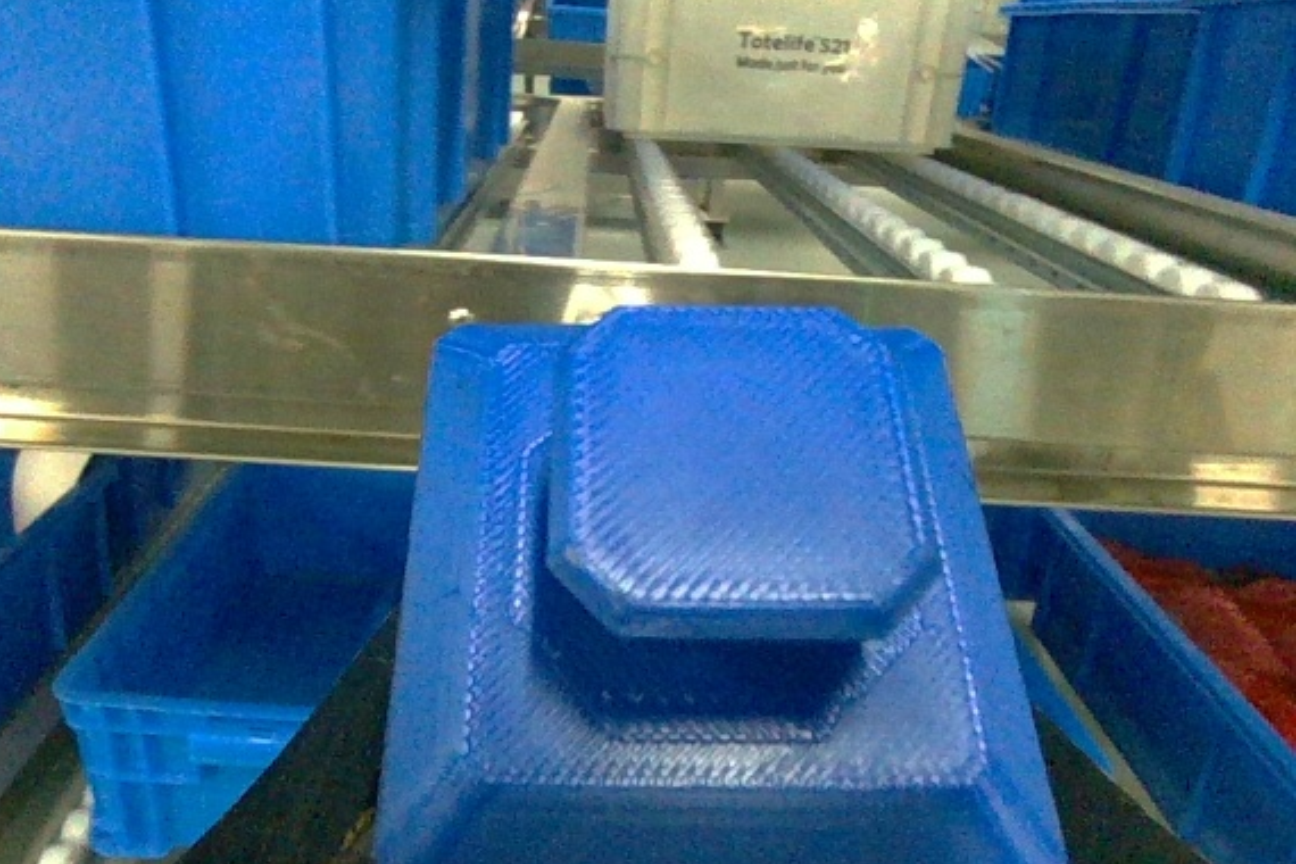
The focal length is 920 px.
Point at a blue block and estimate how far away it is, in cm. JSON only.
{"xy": [580, 760], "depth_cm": 6.0}
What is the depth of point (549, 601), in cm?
6.4
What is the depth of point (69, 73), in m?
0.350
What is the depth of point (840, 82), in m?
0.989
